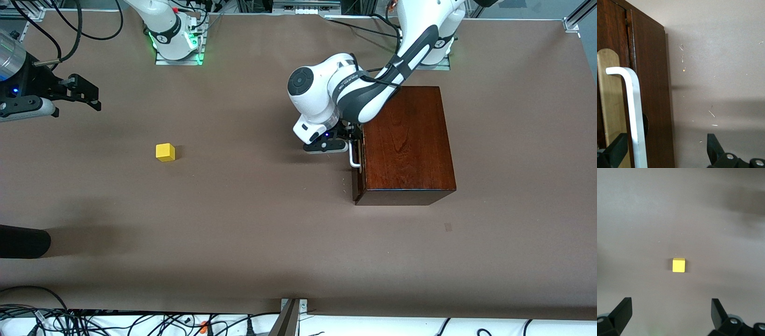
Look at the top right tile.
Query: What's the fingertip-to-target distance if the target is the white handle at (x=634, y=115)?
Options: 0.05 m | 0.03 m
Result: 0.05 m
